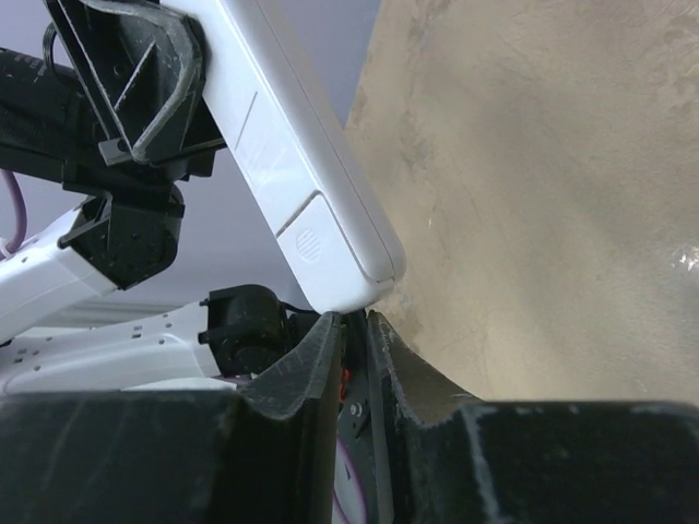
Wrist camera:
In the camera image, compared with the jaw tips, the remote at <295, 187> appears higher.
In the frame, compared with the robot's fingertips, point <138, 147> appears higher.
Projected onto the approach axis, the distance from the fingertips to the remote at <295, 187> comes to 20 mm.
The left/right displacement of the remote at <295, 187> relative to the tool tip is 17 mm to the left.
